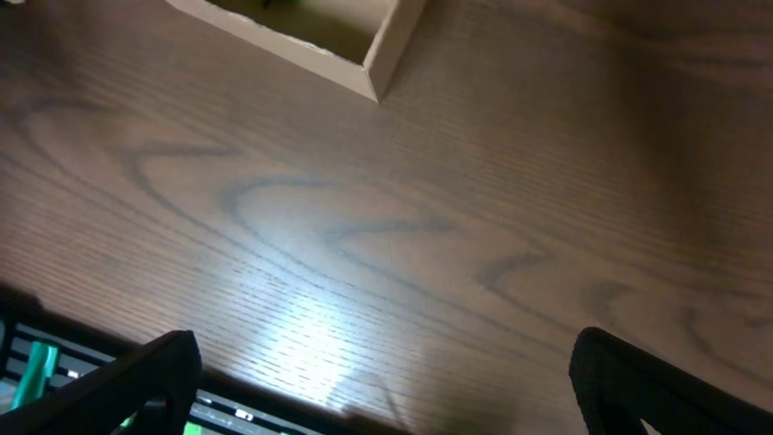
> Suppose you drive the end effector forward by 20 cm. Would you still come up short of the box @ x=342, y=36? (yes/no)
yes
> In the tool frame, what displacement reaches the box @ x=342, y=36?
The gripper should go 1.4 in to the left, 2.8 in up and 11.2 in forward.
